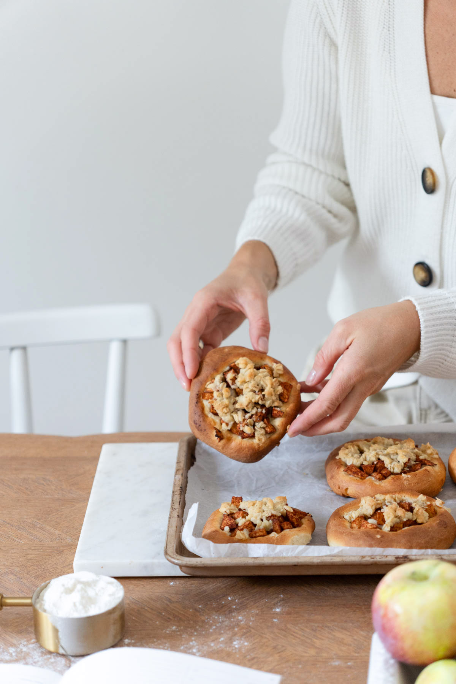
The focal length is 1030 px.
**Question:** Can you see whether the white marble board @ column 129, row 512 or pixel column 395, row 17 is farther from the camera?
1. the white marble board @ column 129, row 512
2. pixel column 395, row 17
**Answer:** 2

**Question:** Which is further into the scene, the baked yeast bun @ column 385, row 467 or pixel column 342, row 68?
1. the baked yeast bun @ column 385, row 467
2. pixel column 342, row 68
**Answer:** 2

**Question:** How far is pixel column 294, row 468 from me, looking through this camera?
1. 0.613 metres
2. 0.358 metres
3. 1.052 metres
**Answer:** 3

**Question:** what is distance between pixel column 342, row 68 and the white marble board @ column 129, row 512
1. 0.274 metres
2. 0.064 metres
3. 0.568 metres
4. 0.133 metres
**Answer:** 3

